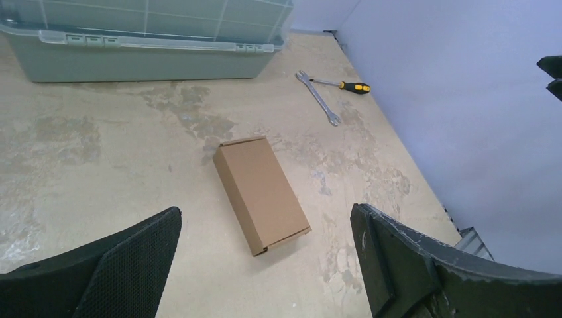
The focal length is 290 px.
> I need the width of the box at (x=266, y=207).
10.0 centimetres.
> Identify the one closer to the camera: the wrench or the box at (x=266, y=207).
The box.
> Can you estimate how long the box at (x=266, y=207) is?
18.0 centimetres.
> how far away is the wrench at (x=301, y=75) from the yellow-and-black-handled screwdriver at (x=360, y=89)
18.3 centimetres.
